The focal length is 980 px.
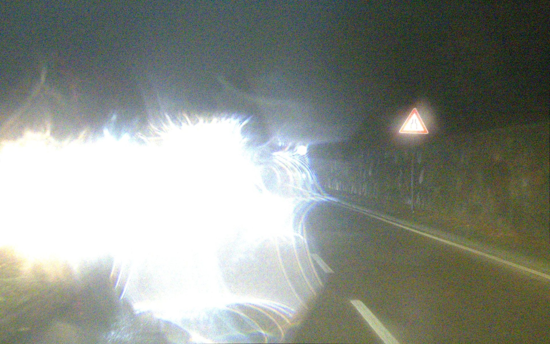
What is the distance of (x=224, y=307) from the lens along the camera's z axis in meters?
10.5

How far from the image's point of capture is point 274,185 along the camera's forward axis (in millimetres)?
67287

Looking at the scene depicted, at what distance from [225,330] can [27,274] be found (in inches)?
170

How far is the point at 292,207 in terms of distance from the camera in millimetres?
67286

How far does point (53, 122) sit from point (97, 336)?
282cm

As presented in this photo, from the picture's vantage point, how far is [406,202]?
28542mm

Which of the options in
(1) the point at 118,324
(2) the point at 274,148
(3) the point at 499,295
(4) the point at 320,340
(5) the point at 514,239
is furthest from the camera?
(2) the point at 274,148

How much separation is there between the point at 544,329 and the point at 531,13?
22.4m

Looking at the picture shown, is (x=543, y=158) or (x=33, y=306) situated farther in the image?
(x=543, y=158)

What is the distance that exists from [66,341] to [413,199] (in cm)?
2070

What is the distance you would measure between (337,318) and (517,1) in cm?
2266

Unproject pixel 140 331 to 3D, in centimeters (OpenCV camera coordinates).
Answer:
(-119, 146, 884)

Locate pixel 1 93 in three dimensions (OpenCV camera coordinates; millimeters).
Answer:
(-2860, -786, 10320)

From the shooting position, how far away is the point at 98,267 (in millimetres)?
13640

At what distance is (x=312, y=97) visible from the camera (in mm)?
67075

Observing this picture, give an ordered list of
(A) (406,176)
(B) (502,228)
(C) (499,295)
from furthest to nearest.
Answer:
(A) (406,176) → (B) (502,228) → (C) (499,295)

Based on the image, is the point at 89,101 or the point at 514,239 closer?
the point at 89,101

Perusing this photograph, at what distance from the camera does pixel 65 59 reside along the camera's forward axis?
1042cm

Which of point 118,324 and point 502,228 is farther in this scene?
point 502,228

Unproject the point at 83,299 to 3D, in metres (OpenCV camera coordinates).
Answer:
(-2.14, 1.47, 11.08)

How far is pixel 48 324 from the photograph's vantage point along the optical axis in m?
9.15

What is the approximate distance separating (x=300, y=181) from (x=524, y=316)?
187 ft

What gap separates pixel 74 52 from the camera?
10.4 metres
